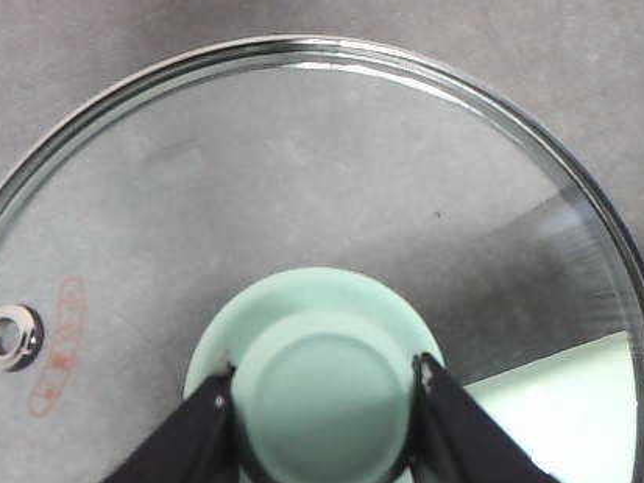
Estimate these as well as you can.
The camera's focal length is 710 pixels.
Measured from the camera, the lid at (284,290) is 12 centimetres away.
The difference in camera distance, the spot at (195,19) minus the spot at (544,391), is 12 centimetres.
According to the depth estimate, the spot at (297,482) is 10 centimetres from the camera.
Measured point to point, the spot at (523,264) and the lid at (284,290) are 28 centimetres apart.
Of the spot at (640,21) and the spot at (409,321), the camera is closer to the spot at (409,321).
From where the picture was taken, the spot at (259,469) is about 11 centimetres away.
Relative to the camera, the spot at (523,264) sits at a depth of 37 centimetres.
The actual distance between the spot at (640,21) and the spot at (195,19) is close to 25 centimetres.
